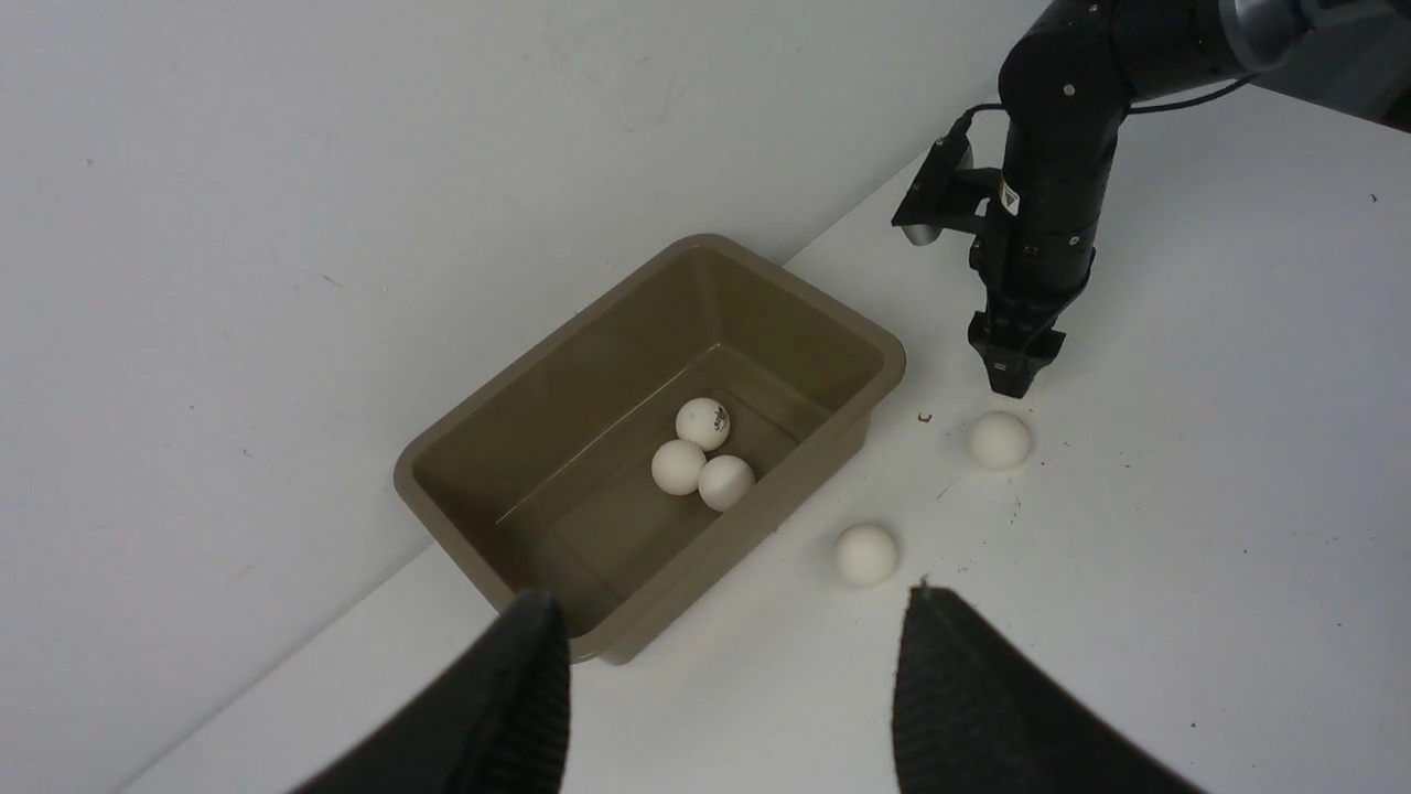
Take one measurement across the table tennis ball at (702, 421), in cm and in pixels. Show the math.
Real size ≈ 4.0 cm
Opposite edges: (679, 410), (728, 435)
Size in pixels = √((728 - 679)² + (435 - 410)²) = 55 px
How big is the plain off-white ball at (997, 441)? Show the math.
Real size ≈ 4.0 cm
Opposite edges: (968, 441), (1031, 441)
Size in pixels = 1031 - 968 = 63 px
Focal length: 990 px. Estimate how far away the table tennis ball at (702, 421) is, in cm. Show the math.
Distance = focal length × real size / size in pixels = 990 × 4.0 / 55 = 72.0 cm
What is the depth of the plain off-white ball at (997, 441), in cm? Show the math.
Distance = focal length × real size / size in pixels = 990 × 4.0 / 63 = 62.9 cm
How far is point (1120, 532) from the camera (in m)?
0.63
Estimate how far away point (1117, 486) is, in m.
0.65
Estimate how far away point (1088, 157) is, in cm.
52.3
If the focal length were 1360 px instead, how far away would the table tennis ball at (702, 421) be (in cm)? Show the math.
Distance = focal length × real size / size in pixels = 1360 × 4.0 / 55 = 98.9 cm
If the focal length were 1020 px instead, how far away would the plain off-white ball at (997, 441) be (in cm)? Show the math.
Distance = focal length × real size / size in pixels = 1020 × 4.0 / 63 = 64.8 cm
